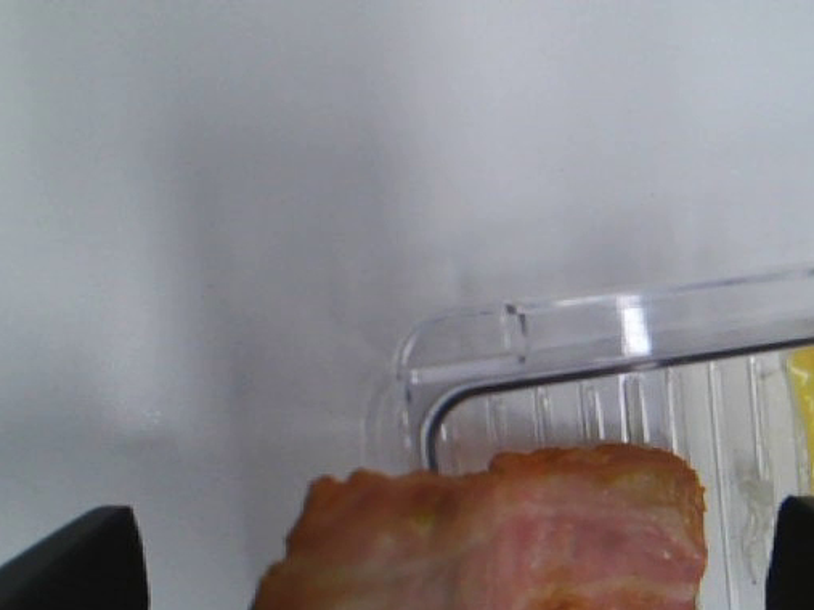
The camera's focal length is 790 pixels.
Work out how far left or right the bacon located at (419,589) is from the claw.
Answer:
It's 0.5 cm left.
